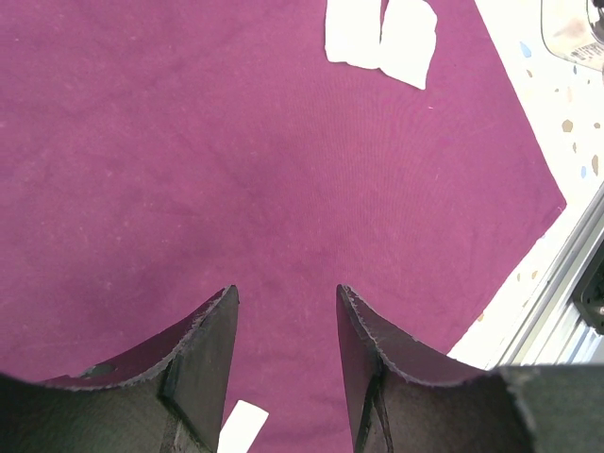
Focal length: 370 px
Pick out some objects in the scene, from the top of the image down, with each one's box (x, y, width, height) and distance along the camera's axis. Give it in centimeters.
1. maroon cloth: [0, 0, 564, 453], 22.2 cm
2. white paper piece: [379, 0, 58, 90], 29.9 cm
3. white paper piece: [326, 0, 55, 69], 27.6 cm
4. white paper piece: [218, 400, 50, 53], 24.7 cm

